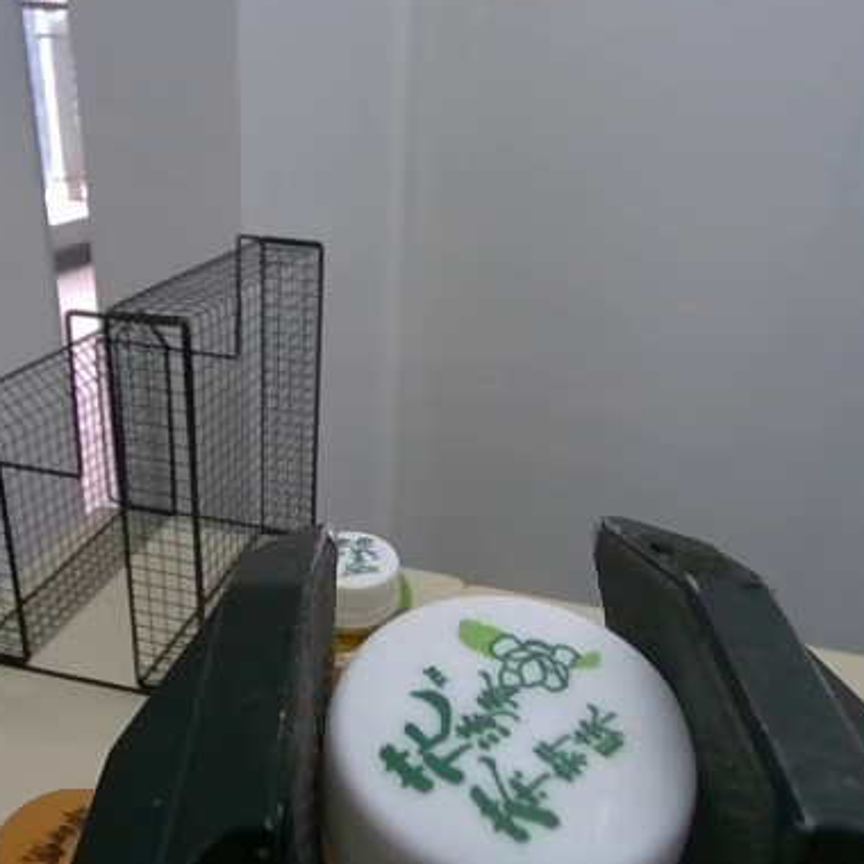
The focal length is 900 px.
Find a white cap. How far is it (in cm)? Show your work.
Position in the image: (510, 758)
Opposite edges: (324, 801), (692, 801)
Apparent size = 692 - 324 = 368 px
True size ~ 2.9 cm
Distance from the camera = focal length * true size / apparent size = 900 * 2.9 / 368 = 7.1 cm
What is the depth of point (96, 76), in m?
0.832
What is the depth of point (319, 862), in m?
0.071
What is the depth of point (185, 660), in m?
0.070
